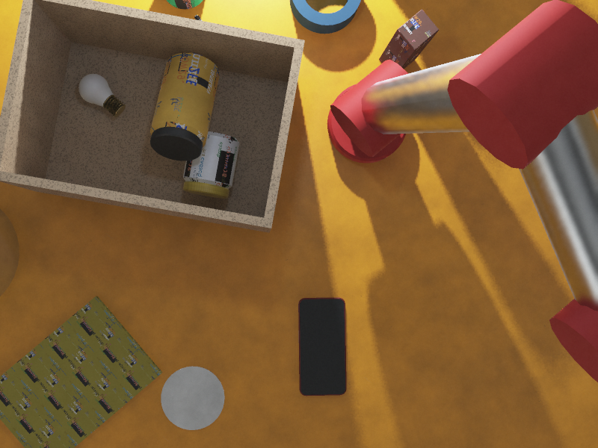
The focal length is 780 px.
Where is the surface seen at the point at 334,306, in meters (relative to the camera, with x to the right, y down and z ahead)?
(0.057, 0.133, 1.265)

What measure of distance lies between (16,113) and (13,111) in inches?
0.51

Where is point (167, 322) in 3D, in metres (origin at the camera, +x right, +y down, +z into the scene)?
(-0.212, 0.158, 1.259)

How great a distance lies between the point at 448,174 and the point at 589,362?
1.953 ft

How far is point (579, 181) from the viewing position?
653 mm

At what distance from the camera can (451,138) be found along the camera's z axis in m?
1.294

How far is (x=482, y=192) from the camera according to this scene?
4.243 ft

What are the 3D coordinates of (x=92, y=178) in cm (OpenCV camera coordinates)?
(-33.2, -7.4, 125.9)

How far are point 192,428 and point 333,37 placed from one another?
2.214 ft

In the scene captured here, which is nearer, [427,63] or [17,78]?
[17,78]

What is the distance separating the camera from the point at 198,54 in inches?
46.36

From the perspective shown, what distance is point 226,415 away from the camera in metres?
1.258

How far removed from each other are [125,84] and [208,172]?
0.219 metres

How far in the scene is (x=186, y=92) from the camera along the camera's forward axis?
114.2 centimetres

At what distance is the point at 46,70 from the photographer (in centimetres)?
116.3

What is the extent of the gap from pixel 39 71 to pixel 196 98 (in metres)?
0.228

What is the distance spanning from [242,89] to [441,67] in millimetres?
516

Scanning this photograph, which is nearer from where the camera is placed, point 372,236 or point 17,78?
point 17,78

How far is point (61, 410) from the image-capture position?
1233mm

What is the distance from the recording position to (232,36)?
41.96 inches
